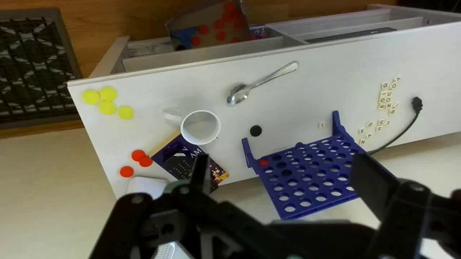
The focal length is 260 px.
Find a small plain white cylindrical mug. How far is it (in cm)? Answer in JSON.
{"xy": [200, 126], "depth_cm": 60.6}
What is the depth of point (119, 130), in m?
0.609
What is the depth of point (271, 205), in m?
0.760
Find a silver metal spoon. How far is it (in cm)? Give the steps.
Pixel: (254, 85)
Opposite edges: (226, 101), (295, 60)
Apparent size = sqrt((295 - 226)^2 + (101 - 60)^2) = 80 px
Physical size: about 19.0 cm
Distance = focal length * physical size / apparent size = 260 * 19.0 / 80 = 61.8 cm
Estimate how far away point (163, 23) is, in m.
1.107
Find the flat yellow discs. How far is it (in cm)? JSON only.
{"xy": [108, 94], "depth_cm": 56.3}
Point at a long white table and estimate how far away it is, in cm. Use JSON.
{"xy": [324, 82], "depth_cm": 67.1}
